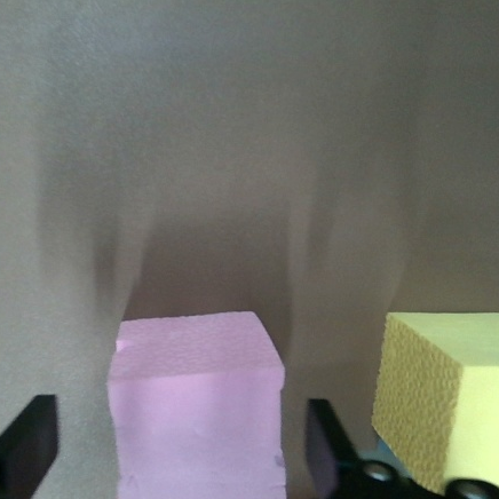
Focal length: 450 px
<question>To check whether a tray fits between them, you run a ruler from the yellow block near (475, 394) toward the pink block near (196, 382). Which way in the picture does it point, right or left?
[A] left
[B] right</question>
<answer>A</answer>
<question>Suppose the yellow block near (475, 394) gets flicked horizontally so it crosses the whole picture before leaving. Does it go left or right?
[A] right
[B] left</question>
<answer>B</answer>
